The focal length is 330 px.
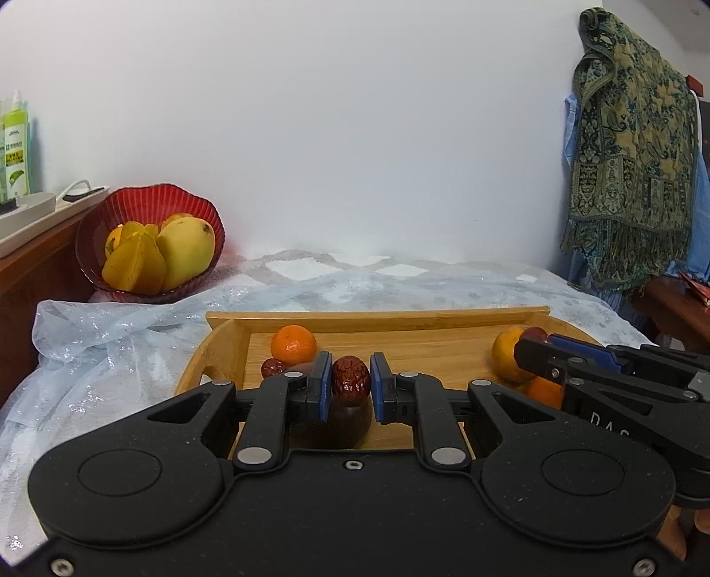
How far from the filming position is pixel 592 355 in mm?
145

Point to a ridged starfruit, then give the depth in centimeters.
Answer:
(134, 265), 30.9 centimeters

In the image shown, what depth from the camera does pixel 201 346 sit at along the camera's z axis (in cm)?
22.6

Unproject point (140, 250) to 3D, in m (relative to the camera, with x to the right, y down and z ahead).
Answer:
(-0.228, -0.031, 0.301)

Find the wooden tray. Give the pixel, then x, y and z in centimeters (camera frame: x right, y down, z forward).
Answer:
(377, 316), at (2.3, 3.5, 31.8)

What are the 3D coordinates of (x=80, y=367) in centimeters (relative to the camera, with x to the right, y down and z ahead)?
(-25.2, 8.2, 22.1)

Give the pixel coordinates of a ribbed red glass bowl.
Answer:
(145, 209)

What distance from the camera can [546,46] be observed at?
479 mm

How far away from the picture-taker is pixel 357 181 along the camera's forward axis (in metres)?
0.559

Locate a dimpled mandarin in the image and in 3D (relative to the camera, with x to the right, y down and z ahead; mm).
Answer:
(294,345), at (-45, 51, 250)

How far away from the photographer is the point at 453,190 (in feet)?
1.950

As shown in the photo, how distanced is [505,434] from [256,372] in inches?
8.81

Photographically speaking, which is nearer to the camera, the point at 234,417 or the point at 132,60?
the point at 234,417

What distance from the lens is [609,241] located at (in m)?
0.503

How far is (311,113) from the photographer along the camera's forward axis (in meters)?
0.495

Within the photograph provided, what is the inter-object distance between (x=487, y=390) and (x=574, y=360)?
3.14 inches

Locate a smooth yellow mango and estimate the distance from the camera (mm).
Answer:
(185, 249), 355 mm

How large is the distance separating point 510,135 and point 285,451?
0.677 m

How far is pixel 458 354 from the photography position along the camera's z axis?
0.293 metres

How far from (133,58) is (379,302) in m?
0.580

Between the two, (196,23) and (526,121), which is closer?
(196,23)

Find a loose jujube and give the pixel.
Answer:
(273, 367)

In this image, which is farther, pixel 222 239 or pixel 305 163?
pixel 305 163
